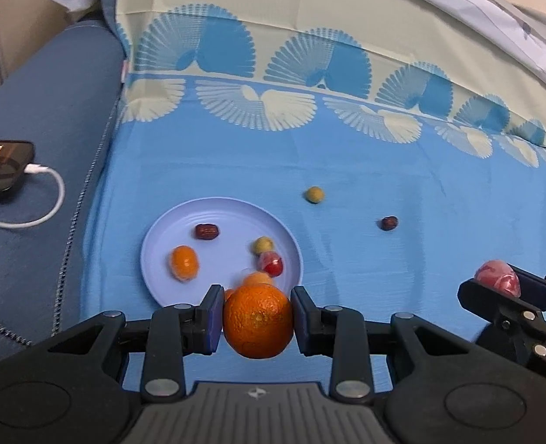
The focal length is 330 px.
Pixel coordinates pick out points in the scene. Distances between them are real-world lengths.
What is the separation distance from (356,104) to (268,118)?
260 mm

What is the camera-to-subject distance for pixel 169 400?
0.184 ft

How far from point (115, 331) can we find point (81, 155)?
1.275ft

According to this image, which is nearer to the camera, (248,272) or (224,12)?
(248,272)

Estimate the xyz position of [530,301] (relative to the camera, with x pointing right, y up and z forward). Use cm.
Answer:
(16.5, -5.2, 15.3)

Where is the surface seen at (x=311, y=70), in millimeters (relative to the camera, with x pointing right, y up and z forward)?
(94, 357, 707)

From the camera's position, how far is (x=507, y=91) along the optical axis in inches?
31.90

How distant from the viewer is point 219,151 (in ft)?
1.860

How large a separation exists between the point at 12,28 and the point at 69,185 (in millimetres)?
795

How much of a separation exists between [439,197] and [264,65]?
47.8 cm

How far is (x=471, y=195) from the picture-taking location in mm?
632

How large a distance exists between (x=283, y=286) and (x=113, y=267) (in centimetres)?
21.5

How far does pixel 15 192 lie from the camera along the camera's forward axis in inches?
9.30

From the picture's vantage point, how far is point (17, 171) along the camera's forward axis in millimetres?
230

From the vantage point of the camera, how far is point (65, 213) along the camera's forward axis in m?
0.327

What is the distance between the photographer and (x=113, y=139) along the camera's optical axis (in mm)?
519

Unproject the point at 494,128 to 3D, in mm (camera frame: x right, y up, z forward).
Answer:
(775, 318, 900)

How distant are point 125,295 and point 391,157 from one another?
1.883ft

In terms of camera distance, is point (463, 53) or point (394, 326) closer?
point (394, 326)

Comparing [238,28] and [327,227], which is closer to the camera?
[327,227]

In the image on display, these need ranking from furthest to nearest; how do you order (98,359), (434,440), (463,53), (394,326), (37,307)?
(463,53) > (37,307) > (394,326) > (98,359) > (434,440)

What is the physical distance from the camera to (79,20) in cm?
53.9

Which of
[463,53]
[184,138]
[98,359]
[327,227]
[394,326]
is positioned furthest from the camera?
[463,53]
